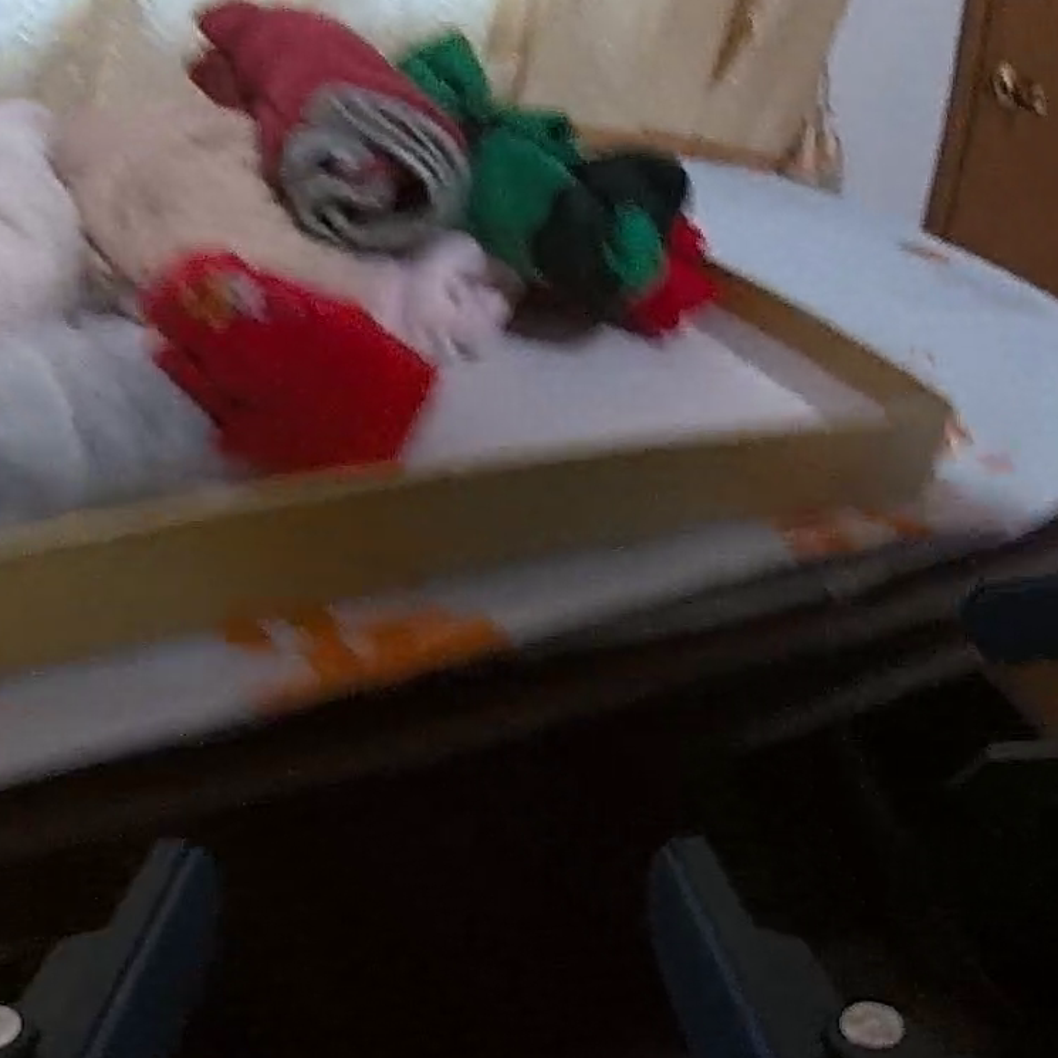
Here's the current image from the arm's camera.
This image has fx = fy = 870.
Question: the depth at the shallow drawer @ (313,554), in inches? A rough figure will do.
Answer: 6 in

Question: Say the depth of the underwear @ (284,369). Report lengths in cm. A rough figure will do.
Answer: 17 cm

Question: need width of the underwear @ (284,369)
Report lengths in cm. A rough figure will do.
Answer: 4 cm

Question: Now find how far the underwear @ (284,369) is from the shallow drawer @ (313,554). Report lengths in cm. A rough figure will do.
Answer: 4 cm

